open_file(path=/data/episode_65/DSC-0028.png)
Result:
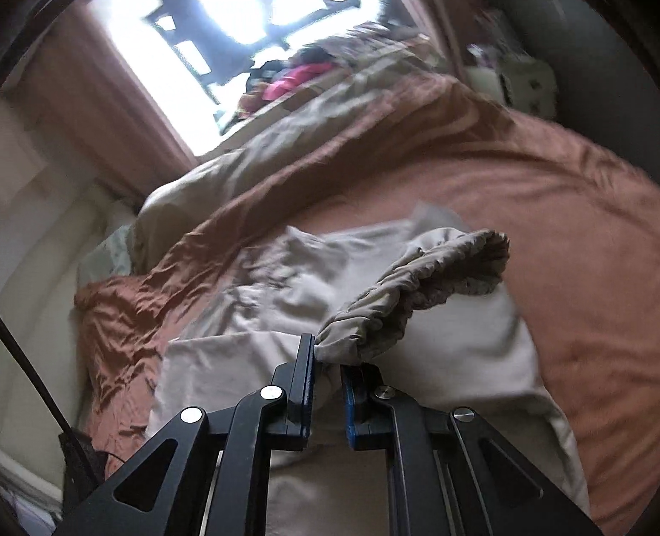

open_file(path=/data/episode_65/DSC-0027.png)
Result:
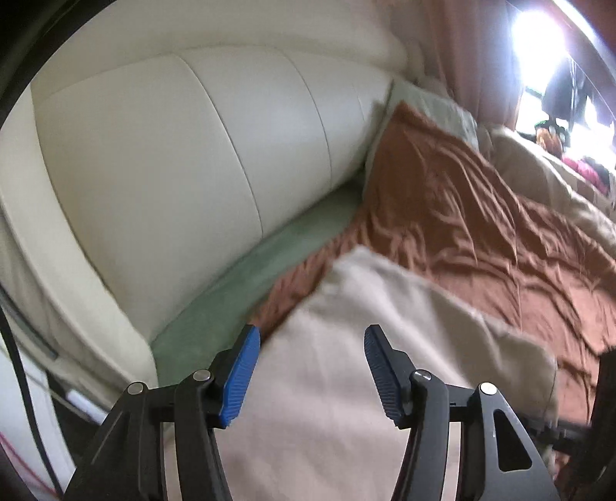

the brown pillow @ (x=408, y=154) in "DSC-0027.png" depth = 19.9 in
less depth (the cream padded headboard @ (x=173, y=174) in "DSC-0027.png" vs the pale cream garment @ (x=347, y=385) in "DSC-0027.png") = The pale cream garment
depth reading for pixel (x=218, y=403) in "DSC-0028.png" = 13.1 in
